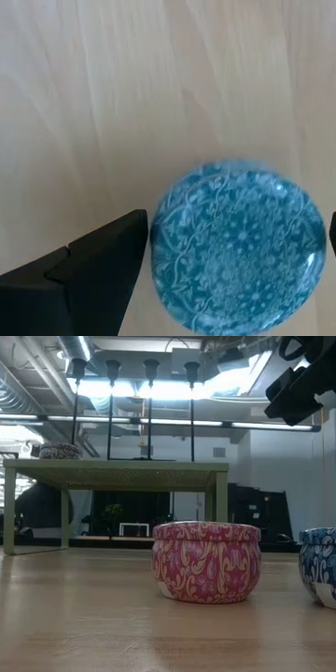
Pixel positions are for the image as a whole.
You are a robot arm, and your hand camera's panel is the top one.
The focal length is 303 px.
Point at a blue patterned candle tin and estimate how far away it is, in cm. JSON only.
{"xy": [237, 247], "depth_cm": 10.1}
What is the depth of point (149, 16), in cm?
11.9
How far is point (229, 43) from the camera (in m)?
0.127
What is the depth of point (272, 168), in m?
0.143
